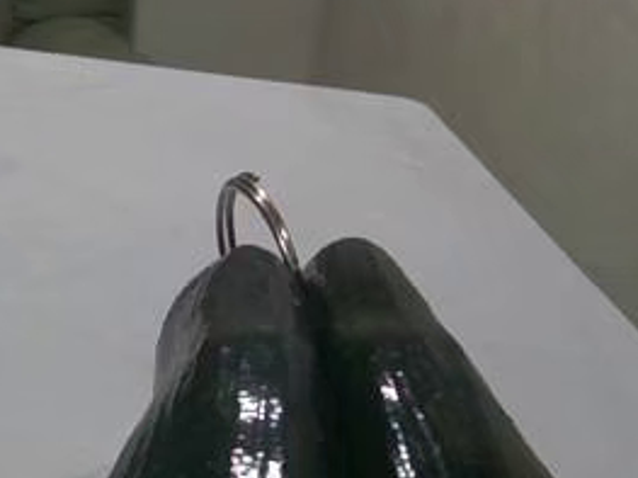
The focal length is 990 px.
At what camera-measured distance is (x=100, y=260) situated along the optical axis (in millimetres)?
416

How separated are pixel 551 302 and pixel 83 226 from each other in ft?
0.726

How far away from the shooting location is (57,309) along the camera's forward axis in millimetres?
373

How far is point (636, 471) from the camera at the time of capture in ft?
1.195

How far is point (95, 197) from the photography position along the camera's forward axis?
47.8 centimetres

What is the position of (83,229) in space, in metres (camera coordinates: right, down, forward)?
(-0.107, -0.005, 0.440)

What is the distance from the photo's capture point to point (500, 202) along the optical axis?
0.592 metres

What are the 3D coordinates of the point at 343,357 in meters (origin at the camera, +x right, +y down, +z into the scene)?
(0.002, 0.009, 0.077)

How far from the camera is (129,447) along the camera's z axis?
0.068m

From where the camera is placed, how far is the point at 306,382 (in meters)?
0.074

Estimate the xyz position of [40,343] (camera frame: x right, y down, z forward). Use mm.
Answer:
(-101, 38, 348)

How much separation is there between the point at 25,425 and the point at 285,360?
25.5cm

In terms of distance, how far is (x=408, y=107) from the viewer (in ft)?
2.417

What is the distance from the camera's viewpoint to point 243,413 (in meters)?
0.067
